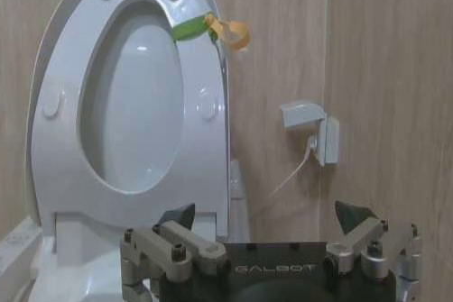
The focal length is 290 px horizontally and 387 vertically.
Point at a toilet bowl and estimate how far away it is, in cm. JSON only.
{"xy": [127, 135], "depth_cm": 64.7}
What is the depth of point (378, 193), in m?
0.61
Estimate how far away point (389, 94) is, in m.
0.57
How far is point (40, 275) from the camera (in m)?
0.61
